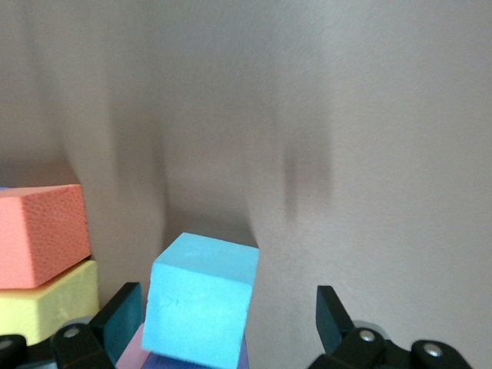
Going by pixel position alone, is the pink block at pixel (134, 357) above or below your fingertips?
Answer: below
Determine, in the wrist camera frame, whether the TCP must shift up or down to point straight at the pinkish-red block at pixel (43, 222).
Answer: up
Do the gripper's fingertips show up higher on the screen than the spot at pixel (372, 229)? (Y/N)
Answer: N
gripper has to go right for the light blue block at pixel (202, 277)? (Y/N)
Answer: N
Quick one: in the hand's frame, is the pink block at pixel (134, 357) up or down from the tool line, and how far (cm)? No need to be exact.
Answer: down by 6
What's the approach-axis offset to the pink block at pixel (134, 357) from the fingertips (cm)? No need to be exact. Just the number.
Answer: 4
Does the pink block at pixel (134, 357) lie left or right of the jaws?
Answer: left
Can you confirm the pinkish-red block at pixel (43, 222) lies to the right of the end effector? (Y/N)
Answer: N
